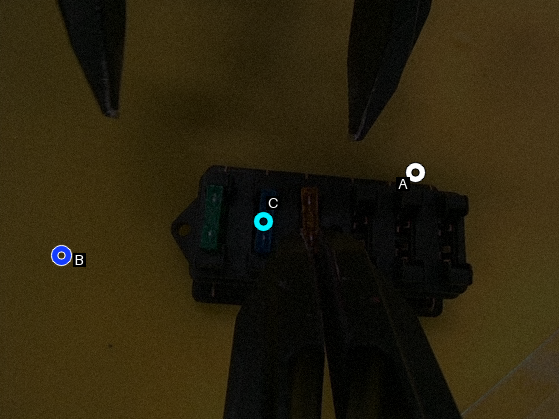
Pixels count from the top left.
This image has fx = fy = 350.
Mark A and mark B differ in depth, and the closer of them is mark B.
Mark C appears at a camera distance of 11.6 cm.
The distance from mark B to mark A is 14.7 cm.
